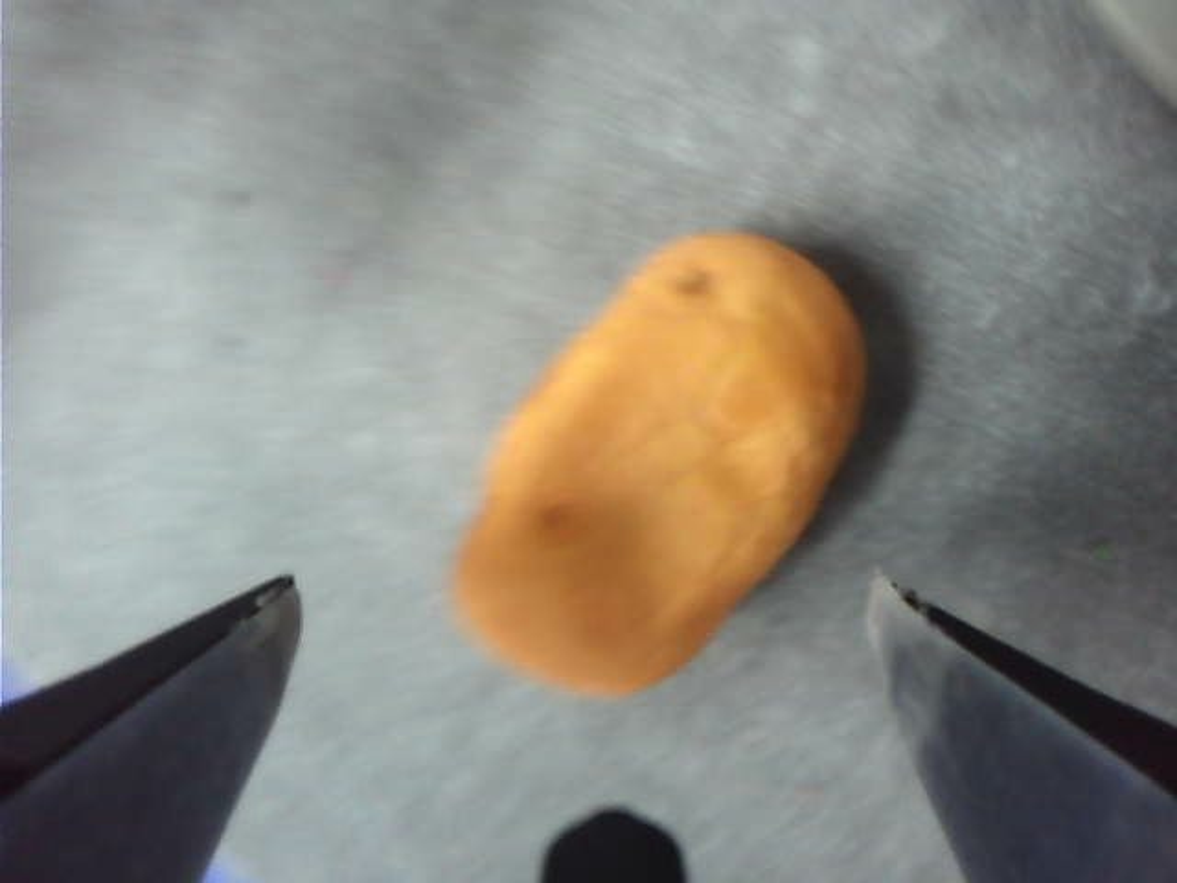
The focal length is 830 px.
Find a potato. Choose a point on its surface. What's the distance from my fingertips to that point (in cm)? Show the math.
Where the fingertips would meet: at (602, 598), depth ≈ 13.4 cm
Potato: at (672, 451), depth ≈ 13.8 cm
Forward = object depth - fingertip depth = 13.8 - 13.4 = 0.4 cm
Right of the fingertips ≈ 1.2 cm
Down from the fingertips ≈ -2.4 cm
Distance = √(forward² + right² + down²) = √(0.4² + 1.2² + (-2.4)²) = 2.7 cm
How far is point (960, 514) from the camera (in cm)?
16.7
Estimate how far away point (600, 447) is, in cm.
14.2
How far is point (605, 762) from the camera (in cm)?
18.5
